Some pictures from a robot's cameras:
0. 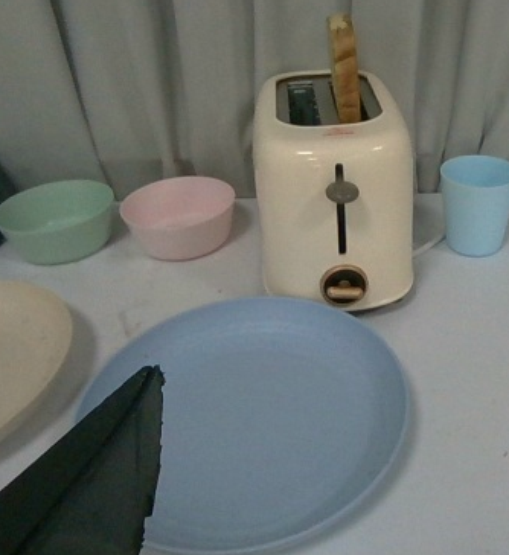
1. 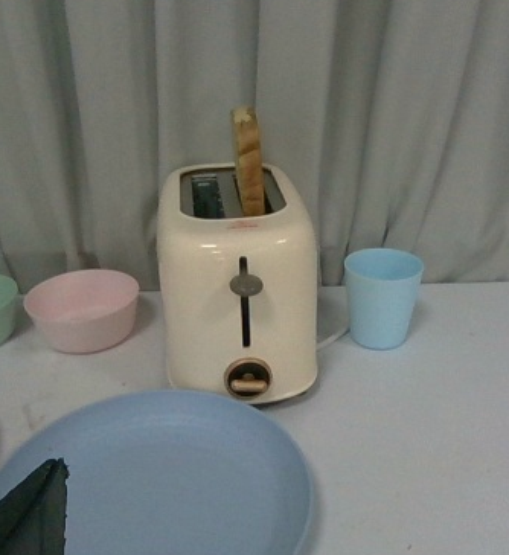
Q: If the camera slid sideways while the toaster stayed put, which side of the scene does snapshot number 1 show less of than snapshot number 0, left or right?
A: left
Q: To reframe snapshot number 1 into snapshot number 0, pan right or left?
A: left
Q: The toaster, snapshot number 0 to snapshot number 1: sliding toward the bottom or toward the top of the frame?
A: toward the bottom
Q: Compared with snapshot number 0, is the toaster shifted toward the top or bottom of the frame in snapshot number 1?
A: bottom
